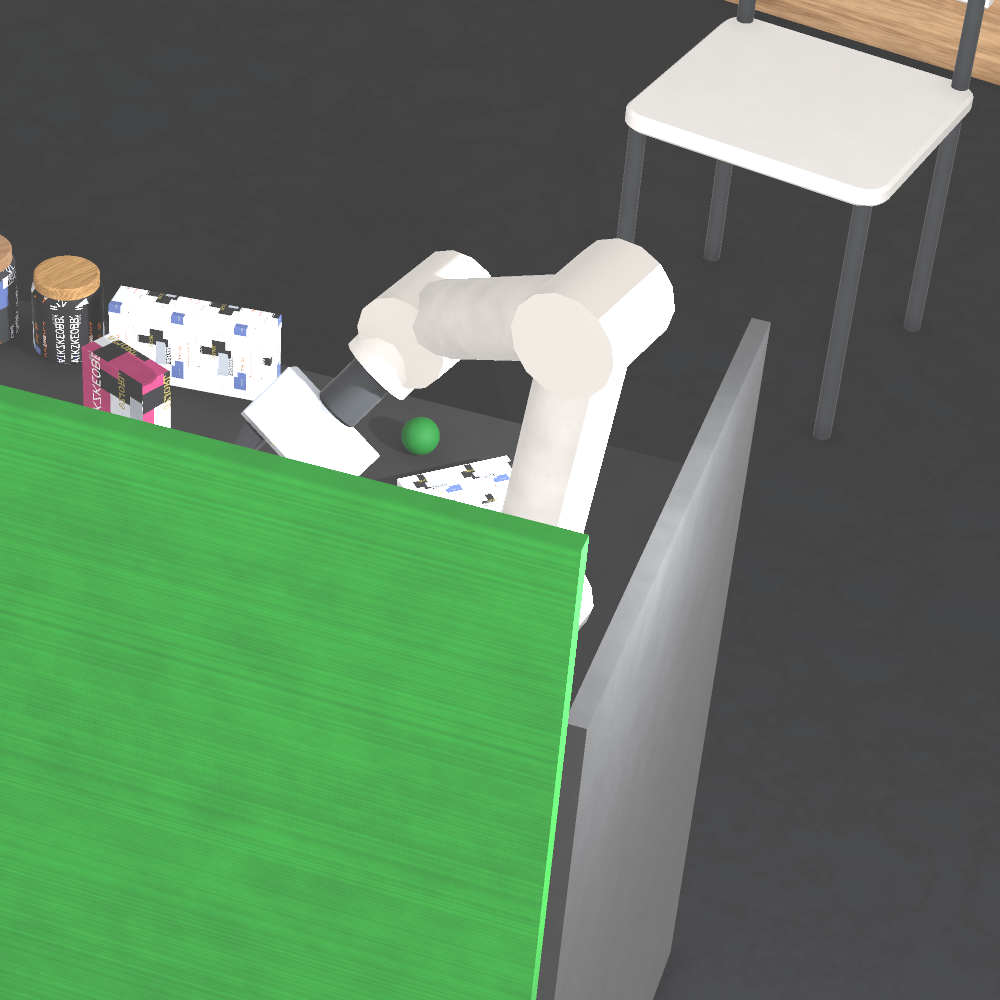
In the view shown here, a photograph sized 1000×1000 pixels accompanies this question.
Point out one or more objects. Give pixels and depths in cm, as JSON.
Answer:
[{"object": "jar", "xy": [66, 308], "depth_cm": 275.2}]

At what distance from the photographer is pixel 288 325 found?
4.232 m

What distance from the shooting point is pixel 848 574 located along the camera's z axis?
12.495 ft

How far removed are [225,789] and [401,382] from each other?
0.404 metres

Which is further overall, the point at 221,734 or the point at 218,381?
the point at 218,381

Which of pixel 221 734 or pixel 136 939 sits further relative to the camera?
pixel 136 939

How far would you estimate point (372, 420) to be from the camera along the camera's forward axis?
2.759 meters

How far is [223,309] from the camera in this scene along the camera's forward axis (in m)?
2.745

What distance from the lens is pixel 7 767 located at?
2.273m

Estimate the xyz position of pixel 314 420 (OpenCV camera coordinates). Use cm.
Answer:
(-17.0, -7.3, 234.2)

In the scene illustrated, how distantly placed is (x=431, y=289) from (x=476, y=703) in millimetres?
418

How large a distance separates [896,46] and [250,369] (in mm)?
2742

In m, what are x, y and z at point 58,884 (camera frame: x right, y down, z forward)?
(-0.404, 0.352, 2.343)

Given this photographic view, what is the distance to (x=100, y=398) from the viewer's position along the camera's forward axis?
2553mm

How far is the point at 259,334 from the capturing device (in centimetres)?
271.8

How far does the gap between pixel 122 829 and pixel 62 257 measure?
0.775m

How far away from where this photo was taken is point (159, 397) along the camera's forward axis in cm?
252.1

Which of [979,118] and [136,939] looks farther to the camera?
[979,118]
